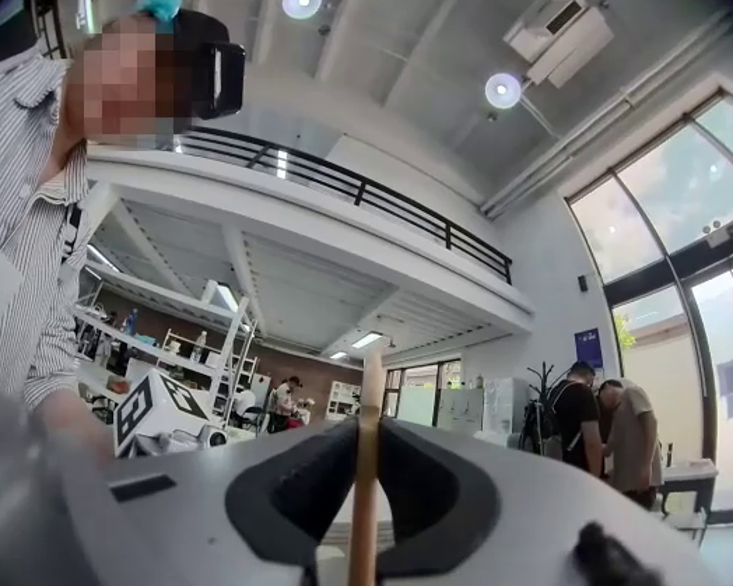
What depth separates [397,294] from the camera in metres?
2.53

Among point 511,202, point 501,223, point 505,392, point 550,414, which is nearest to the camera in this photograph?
point 550,414

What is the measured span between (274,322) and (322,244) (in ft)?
12.45

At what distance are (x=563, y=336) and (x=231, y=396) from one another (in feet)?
12.31

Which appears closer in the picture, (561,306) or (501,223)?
(561,306)

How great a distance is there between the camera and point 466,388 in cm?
284.4

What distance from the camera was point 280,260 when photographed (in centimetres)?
266.3

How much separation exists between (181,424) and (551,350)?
382.0 cm

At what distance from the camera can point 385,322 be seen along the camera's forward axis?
3.80 metres

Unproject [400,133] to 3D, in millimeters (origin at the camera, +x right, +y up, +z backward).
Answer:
(646, 3093, -3629)

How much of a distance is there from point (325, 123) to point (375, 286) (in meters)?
3.10

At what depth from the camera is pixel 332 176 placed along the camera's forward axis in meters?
2.52

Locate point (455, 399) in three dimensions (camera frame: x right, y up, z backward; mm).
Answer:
(1363, -1597, -2840)

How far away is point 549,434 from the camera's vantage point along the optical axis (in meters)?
0.81

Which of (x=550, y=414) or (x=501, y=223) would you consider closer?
(x=550, y=414)

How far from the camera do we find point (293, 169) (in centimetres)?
251.4

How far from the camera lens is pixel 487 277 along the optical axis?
234.4 cm

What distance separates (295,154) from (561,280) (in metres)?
3.86

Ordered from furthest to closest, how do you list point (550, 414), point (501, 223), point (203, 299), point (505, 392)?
point (501, 223)
point (505, 392)
point (203, 299)
point (550, 414)

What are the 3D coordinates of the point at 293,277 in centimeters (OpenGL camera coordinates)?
(-106.0, 23.4, -299.1)

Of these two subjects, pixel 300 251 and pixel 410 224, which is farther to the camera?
pixel 410 224

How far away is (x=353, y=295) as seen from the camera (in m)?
3.19

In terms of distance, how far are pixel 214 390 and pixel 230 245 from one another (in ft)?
5.46
